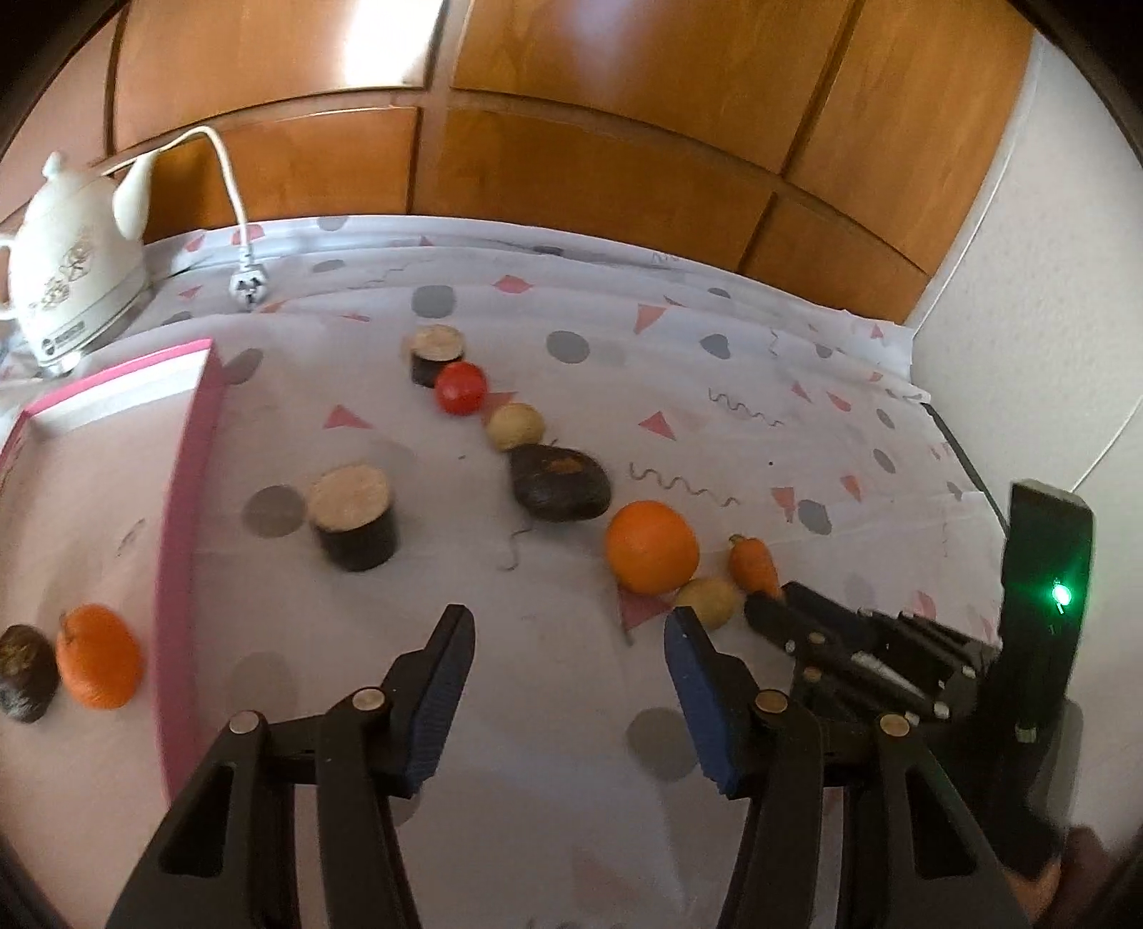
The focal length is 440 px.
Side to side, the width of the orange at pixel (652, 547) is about 36 mm.
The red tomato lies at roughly 219 mm from the camera.
